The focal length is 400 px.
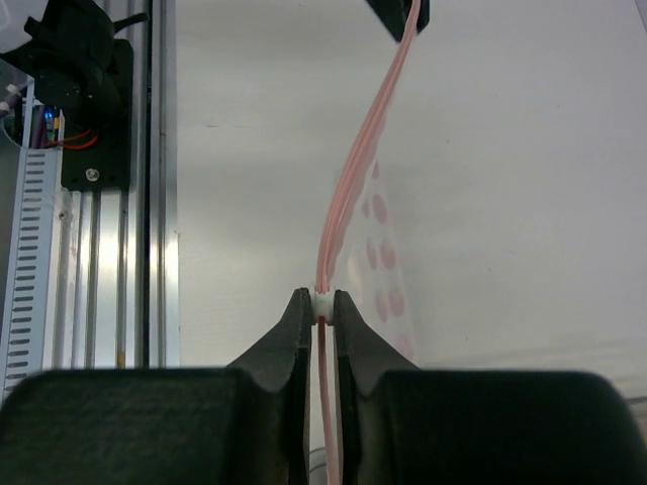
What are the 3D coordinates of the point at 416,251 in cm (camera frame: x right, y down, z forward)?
(10.5, 0.5, 47.0)

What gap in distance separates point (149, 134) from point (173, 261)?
0.161 meters

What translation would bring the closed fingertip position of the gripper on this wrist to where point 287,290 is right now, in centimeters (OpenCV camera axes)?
(-4.3, 2.9, 29.1)

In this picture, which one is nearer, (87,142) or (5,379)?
(5,379)

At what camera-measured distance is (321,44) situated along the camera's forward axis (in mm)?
532

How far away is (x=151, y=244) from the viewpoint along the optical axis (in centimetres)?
43.9

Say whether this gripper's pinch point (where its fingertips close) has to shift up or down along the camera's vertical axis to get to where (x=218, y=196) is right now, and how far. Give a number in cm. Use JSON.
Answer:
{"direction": "up", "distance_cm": 7.8}

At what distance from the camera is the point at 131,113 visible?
473 millimetres

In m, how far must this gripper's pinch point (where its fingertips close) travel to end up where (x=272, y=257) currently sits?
0.305

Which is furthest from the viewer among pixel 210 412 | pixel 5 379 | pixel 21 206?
pixel 21 206

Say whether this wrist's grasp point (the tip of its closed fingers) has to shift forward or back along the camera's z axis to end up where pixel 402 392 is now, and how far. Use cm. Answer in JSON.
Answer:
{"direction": "back", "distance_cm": 10.8}

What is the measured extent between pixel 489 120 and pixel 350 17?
0.790ft

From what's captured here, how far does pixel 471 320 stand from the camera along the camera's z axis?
1.498 feet

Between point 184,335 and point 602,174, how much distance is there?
0.569 meters

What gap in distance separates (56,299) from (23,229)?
0.088 m

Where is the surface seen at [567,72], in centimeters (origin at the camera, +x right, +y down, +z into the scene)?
(35.0, -25.5, 57.1)

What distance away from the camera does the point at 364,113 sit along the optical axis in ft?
1.676

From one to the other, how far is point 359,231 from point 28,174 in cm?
38.0

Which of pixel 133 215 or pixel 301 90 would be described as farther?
pixel 301 90

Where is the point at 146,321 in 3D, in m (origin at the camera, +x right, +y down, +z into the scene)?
(-0.193, 0.080, 0.418)

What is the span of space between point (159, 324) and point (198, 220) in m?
0.121

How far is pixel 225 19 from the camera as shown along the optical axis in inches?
20.70

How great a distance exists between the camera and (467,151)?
1.690 ft

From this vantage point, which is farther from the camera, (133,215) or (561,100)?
(561,100)

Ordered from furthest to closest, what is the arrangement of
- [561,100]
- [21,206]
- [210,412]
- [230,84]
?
[561,100] → [230,84] → [21,206] → [210,412]

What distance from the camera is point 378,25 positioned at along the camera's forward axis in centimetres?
55.2

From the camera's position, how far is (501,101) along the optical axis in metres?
0.543
